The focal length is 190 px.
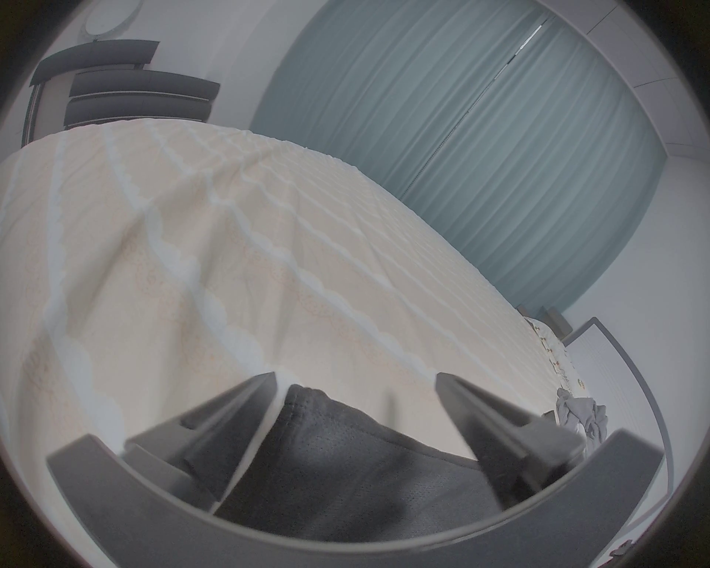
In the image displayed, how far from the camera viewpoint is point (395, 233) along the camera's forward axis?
1.355ft

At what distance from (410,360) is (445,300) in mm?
186

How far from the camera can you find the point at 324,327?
127 millimetres

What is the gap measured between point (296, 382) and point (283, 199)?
217 millimetres

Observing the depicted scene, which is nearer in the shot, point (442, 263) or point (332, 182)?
point (332, 182)

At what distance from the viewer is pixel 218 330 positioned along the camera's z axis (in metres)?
0.084

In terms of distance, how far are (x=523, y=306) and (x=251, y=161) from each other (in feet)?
6.445

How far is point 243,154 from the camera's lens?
10.29 inches

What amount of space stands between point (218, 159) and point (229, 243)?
0.193 m

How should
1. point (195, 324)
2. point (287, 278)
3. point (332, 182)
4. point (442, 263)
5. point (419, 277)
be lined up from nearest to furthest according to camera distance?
point (195, 324) → point (287, 278) → point (419, 277) → point (332, 182) → point (442, 263)

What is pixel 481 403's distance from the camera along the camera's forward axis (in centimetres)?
6.0

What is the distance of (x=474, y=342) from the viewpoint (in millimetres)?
260

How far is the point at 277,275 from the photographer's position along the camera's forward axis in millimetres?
134

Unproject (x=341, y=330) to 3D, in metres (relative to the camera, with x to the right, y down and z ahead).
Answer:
(-0.009, 0.033, 0.135)

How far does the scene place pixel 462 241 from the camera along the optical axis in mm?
1260

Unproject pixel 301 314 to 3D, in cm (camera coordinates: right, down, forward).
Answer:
(-3.4, 2.0, 12.4)

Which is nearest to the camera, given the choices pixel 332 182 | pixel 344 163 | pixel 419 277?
pixel 419 277

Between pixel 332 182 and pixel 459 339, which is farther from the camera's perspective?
pixel 332 182

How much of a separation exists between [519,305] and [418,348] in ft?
5.823

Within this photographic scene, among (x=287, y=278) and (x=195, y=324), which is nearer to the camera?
(x=195, y=324)

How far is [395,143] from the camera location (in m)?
1.144

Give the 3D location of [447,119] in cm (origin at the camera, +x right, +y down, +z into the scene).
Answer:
(62.0, -109.4, 94.8)

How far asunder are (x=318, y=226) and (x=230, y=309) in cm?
15.8
